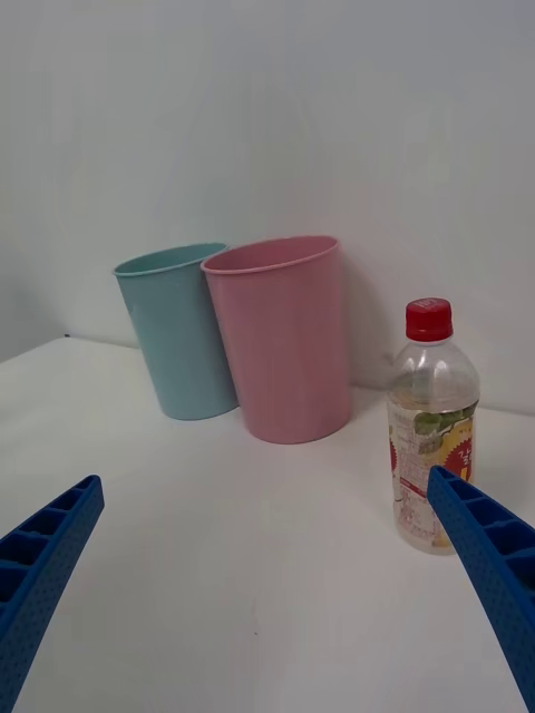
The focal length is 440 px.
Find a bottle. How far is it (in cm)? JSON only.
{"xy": [430, 429], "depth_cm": 31.2}
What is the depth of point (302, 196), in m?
0.558
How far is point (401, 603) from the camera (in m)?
0.327
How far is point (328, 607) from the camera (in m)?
0.334
